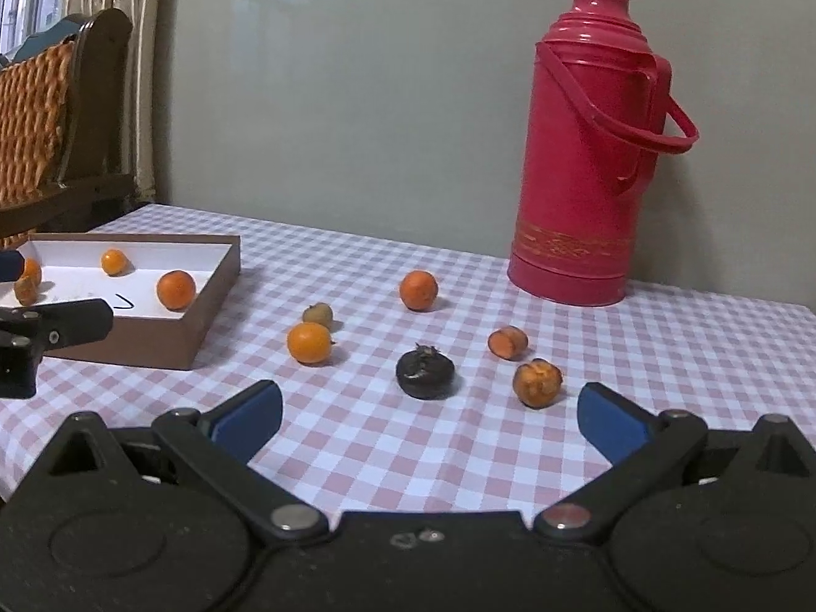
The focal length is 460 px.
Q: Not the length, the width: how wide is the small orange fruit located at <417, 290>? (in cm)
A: 3.6 cm
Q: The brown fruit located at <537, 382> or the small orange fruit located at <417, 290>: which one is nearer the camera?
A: the brown fruit
